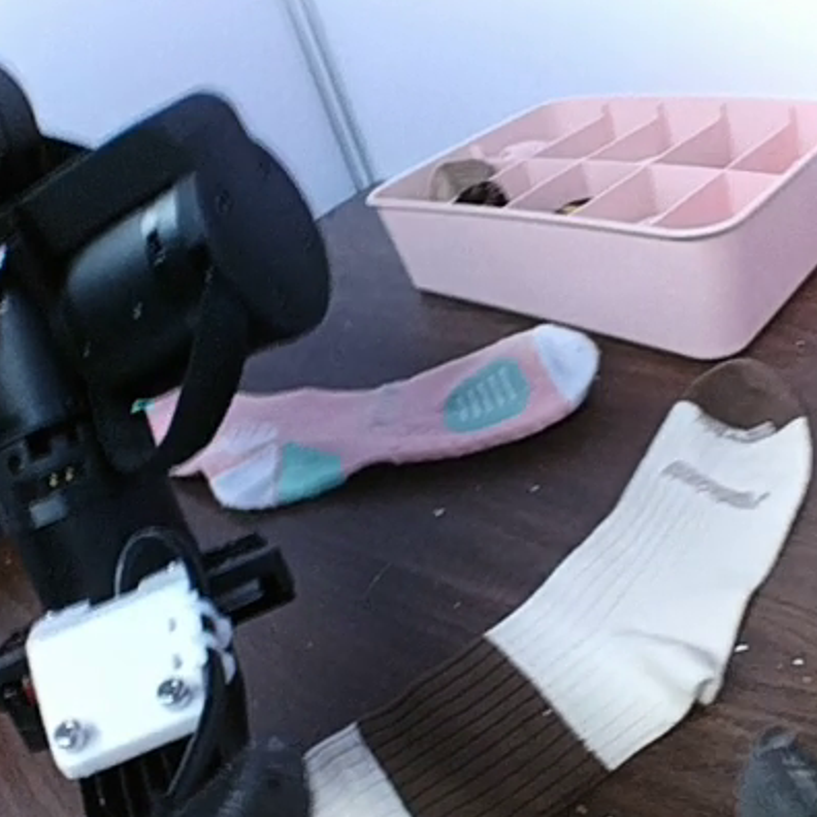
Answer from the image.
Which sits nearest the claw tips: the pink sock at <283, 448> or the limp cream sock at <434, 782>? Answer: The limp cream sock
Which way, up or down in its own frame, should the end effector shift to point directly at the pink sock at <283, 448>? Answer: Down
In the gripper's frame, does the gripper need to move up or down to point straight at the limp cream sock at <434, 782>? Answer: Down
